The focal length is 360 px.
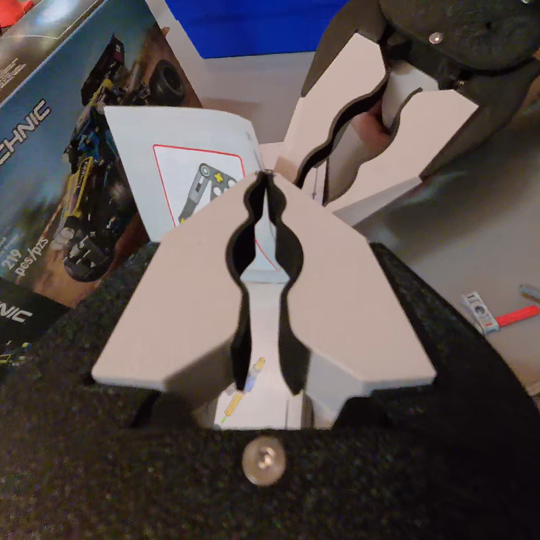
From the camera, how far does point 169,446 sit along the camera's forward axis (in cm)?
5.6

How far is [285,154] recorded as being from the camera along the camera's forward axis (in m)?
0.159

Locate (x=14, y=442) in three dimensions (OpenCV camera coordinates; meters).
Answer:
(-0.039, 0.026, 0.060)

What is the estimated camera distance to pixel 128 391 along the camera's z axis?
0.067 m

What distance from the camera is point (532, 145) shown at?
235 millimetres

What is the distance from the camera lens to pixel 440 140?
149 mm

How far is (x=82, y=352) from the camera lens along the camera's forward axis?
0.072 metres

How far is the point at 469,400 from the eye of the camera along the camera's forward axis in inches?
2.59

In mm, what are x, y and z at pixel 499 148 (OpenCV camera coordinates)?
(161, -87, 241)

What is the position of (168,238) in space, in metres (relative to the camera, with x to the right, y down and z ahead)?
(-0.028, -0.010, 0.098)

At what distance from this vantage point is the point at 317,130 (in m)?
0.157

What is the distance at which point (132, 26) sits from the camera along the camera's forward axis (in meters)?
0.211
